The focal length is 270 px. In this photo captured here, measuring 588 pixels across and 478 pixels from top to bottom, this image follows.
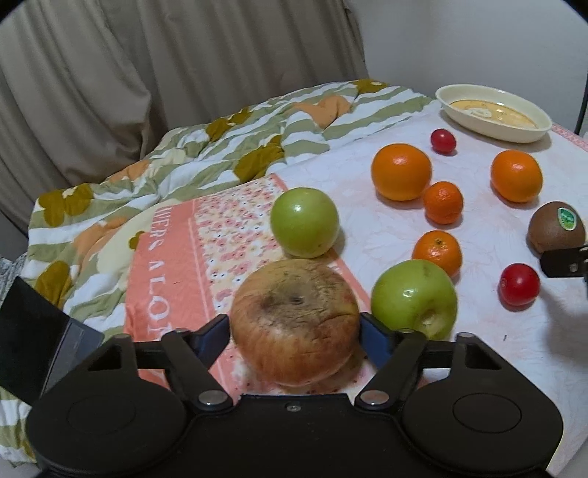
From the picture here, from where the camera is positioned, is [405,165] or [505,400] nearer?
[505,400]

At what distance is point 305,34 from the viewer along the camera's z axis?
43.60 inches

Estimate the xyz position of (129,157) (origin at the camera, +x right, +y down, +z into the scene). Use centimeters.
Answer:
(-80.1, -47.6, 109.8)

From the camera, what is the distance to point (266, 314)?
12.3 centimetres

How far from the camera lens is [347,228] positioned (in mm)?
236

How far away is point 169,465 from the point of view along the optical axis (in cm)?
3.8

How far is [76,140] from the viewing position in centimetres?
87.3

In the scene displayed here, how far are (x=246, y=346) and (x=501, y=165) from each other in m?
0.262

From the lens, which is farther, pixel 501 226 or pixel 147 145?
pixel 147 145

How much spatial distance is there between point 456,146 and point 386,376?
0.307m

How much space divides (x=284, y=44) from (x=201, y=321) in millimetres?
1453

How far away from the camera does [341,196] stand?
267mm

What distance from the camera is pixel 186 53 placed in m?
0.966

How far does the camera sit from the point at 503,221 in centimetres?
19.5

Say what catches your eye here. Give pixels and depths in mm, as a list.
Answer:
- wrinkled apple (296, 324): 118 mm
- pink flowered cloth (235, 235): 268 mm
- green apple (413, 298): 128 mm

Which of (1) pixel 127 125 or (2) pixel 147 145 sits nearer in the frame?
(1) pixel 127 125

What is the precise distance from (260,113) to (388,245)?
1.006 m

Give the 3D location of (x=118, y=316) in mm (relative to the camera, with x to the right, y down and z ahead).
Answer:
(-387, 131, 504)
